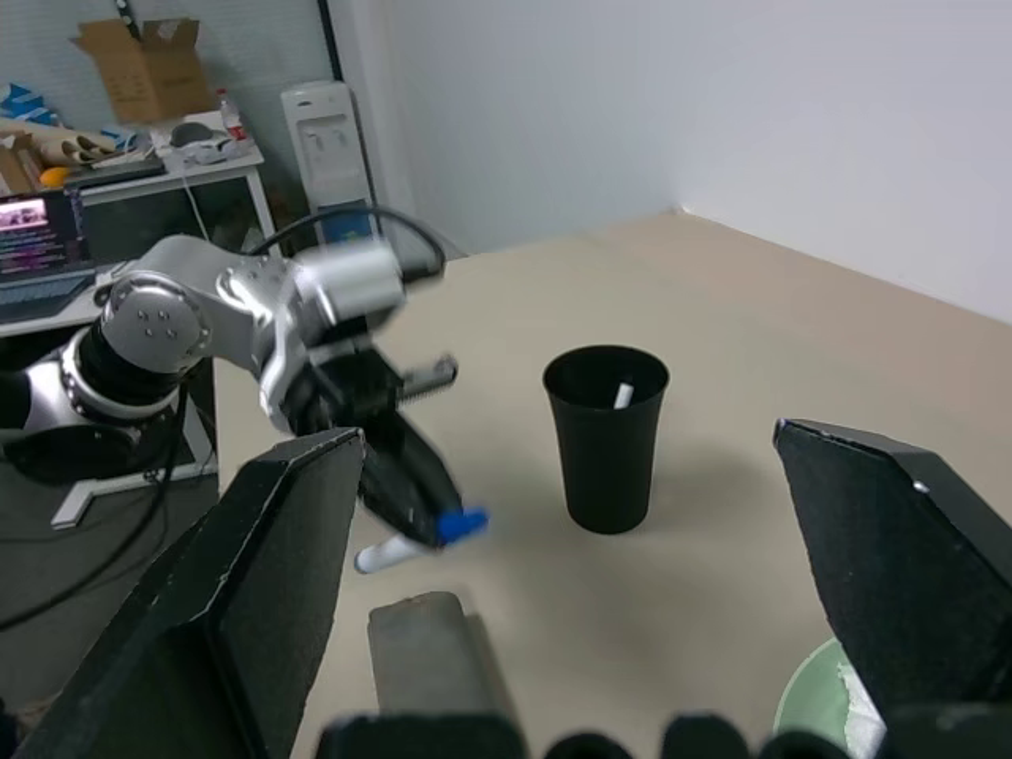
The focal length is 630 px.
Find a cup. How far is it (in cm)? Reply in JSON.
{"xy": [606, 441], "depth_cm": 38.4}
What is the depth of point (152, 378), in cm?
36.5
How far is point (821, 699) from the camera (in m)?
0.296
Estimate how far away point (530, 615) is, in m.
0.381
